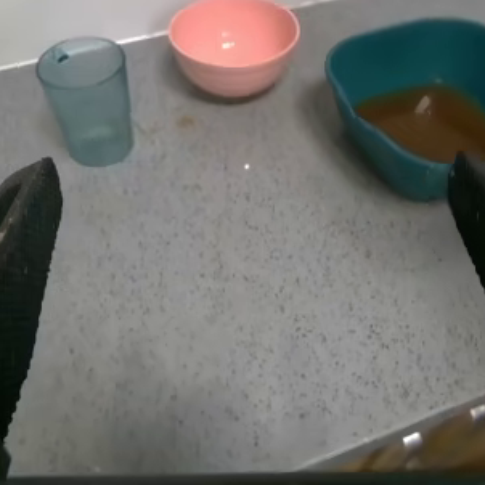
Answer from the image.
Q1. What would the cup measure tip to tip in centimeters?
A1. 12.8

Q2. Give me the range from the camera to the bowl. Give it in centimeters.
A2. 64.1

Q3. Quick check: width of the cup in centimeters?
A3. 7.6

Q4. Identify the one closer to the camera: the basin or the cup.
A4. cup

